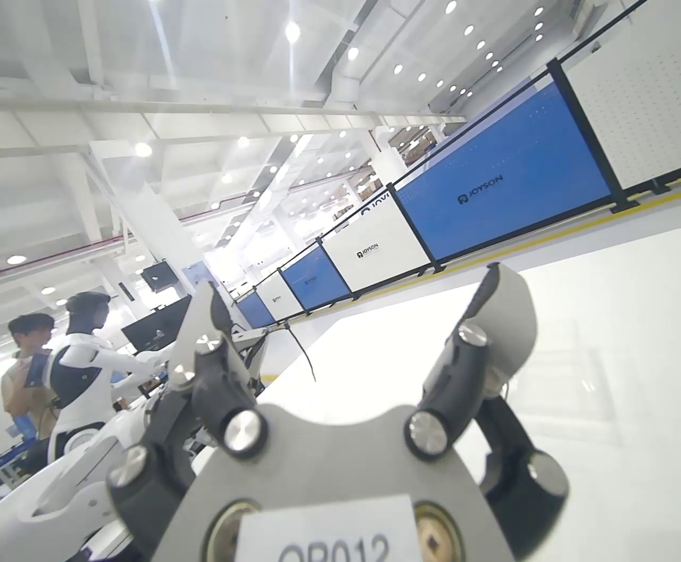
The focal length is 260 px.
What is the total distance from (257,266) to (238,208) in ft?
7.182

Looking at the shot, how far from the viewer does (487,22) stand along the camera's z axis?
7847 mm

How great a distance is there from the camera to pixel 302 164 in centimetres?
820.5

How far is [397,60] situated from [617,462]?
413.49 inches

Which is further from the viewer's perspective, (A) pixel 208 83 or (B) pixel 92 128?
(A) pixel 208 83

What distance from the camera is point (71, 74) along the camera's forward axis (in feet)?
13.921

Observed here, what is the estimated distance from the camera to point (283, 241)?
8.308 m

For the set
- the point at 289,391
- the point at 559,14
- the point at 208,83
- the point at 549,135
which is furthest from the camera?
the point at 559,14

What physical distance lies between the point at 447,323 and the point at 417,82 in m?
11.496

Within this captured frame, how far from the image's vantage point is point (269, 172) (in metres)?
8.385

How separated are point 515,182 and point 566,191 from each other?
1.095ft

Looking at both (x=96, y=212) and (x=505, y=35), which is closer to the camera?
(x=96, y=212)

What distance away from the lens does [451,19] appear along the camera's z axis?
23.926 ft

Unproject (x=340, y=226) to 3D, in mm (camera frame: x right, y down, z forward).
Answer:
(-43, -559, 3224)

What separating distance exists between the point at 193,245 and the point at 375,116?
8.014 meters

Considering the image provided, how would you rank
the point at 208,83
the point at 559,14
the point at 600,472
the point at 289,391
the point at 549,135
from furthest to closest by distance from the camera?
the point at 559,14
the point at 208,83
the point at 549,135
the point at 289,391
the point at 600,472

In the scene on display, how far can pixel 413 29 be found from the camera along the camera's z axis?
23.255 ft

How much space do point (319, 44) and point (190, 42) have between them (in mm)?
3184

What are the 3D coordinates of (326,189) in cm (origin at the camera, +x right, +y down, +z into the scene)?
(-64.1, -296.1, 892.1)

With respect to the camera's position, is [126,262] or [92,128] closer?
[92,128]

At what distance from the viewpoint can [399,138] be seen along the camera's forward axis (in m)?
9.503

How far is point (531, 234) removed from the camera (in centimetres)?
209.9

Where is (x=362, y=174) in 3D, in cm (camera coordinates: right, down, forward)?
(72.6, -372.6, 945.8)
